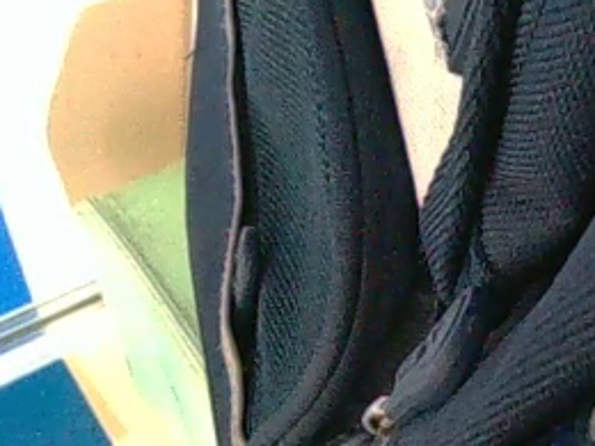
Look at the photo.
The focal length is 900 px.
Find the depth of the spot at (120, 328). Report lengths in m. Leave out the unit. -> 0.724
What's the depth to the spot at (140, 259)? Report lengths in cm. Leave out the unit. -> 57.6
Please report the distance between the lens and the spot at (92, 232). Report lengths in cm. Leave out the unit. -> 63.1
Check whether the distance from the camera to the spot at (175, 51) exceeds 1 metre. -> Nope
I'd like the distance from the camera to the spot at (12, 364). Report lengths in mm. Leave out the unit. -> 838
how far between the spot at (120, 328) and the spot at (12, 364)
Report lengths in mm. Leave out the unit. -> 167
